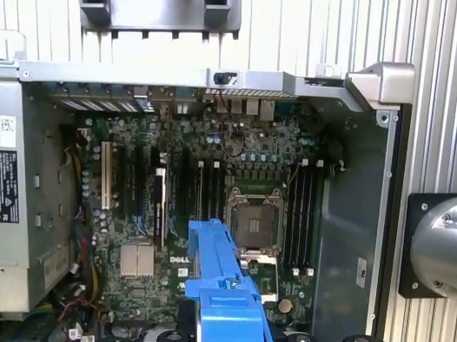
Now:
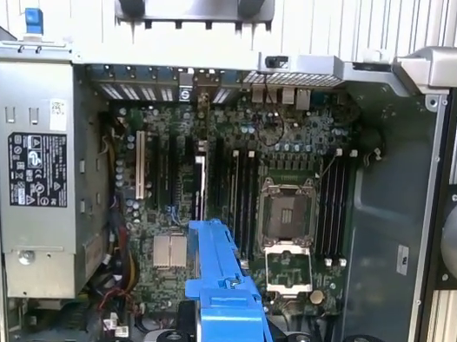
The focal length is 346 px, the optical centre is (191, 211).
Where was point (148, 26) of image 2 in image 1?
[114, 36]
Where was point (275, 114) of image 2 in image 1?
[241, 124]
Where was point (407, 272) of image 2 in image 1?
[365, 285]
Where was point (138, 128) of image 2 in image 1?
[104, 139]
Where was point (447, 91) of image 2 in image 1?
[397, 107]
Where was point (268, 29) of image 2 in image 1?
[236, 39]
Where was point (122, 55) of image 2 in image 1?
[73, 72]
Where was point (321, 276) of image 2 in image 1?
[289, 285]
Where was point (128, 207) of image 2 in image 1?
[95, 216]
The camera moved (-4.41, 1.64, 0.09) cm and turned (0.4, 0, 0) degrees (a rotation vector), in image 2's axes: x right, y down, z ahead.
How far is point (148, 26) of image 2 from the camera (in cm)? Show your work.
Same point in image 1: (114, 36)
Lens distortion: small
Without the rotation = (114, 36) rotated by (-0.4, 0, 0) degrees = (114, 39)
Disparity in x = 114 - 148 = -34 px
Pixels from centre = 114 - 191 = -77 px
Depth = (focal length * move right - pixels from centre * move ahead) / disparity = (346 * (-4.41) - (-77) * 0.09) / (-34) = (-1525.86 - (-6.93)) / (-34) = -1518.93 / (-34) = 44.7 cm
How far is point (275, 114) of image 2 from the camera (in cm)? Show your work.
Same point in image 1: (241, 124)
Lens distortion: small
Without the rotation = (241, 124) rotated by (-0.4, 0, 0) degrees = (241, 127)
Disparity in x = 241 - 275 = -34 px
Pixels from centre = 241 - 191 = 50 px
Depth = (focal length * move right - pixels from centre * move ahead) / disparity = (346 * (-4.41) - 50 * 0.09) / (-34) = (-1525.86 - 4.5) / (-34) = -1530.36 / (-34) = 45.0 cm
